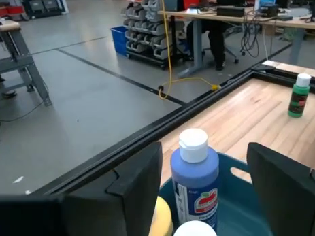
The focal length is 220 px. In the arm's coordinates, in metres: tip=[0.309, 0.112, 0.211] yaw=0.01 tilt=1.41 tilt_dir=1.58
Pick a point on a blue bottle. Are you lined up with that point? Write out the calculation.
Blue bottle: at (194, 175)
Going straight down, the gripper lands at: (203, 223)
Offset right in the image ≈ -0.002 m
Offset up in the image ≈ 0.065 m
Image right, in the arm's axes = (cos(yaw), sin(yaw)) = (cos(0.01), sin(0.01)) = (1.000, 0.010)
Image up, in the arm's axes = (-sin(yaw), cos(yaw)) = (-0.010, 1.000)
Move = offset right × image right + offset up × image up = -0.002 × (1.000, 0.010) + 0.065 × (-0.010, 1.000) = (-0.003, 0.065) m
New position = tip + move = (0.309, 0.112) + (-0.003, 0.065) = (0.306, 0.177) m
Distance to move = √((-0.003)² + 0.065²) = 0.065 m
Lined up (within 0.02 m)? 0.065 ≥ 0.02, so no
